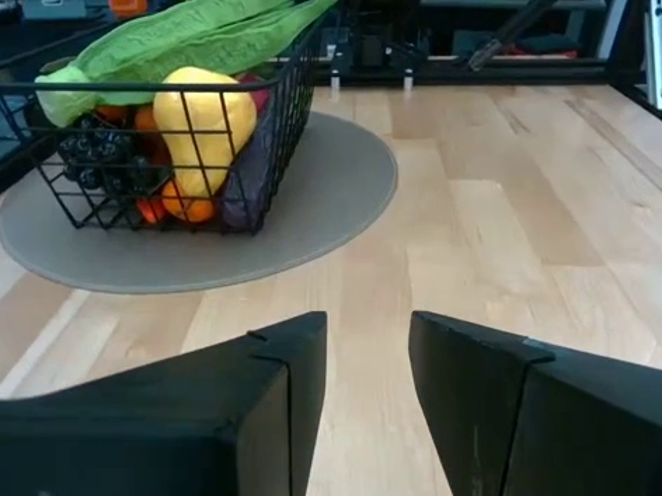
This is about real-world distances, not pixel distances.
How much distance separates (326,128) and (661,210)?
38.6 cm

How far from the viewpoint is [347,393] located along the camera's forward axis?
0.264 metres

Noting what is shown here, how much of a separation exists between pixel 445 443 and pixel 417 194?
0.385m

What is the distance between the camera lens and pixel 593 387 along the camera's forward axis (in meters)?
0.052

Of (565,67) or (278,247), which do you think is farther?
(565,67)

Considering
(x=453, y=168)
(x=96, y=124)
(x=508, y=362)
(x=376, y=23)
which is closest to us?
(x=508, y=362)

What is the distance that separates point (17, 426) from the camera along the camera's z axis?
0.043 metres

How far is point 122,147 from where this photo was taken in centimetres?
36.8

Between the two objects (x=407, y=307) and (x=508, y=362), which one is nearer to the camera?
(x=508, y=362)

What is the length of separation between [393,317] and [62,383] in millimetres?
213

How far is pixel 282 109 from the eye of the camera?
0.385 m

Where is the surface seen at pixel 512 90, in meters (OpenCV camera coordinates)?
(0.296, -0.257, 0.740)

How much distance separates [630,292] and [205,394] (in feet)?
1.189

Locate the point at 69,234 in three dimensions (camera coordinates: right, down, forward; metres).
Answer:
(-0.237, -0.012, 0.407)

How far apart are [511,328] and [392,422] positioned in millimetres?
112

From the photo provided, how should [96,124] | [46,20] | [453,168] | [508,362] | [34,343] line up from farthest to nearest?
[46,20]
[453,168]
[96,124]
[34,343]
[508,362]

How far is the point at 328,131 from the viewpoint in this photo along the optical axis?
1.972 ft

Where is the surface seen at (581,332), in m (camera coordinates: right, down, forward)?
(0.165, 0.056, 0.297)

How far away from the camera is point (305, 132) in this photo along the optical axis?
1.952ft

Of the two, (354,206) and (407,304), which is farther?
(354,206)

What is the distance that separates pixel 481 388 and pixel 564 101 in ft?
2.445

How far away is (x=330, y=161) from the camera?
52.2cm

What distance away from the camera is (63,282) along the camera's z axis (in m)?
0.351
